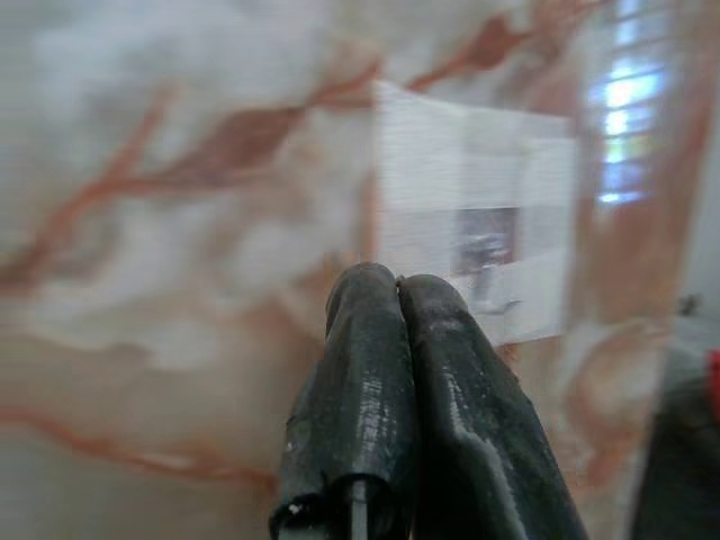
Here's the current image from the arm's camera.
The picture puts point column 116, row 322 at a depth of 10.2 cm.
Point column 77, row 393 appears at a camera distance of 10.0 cm.
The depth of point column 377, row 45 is 12.1 cm.
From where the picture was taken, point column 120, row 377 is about 10.4 cm away.
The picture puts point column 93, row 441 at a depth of 10.3 cm.
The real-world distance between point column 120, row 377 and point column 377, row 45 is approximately 10.6 cm.
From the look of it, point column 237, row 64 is 10.5 cm from the camera.
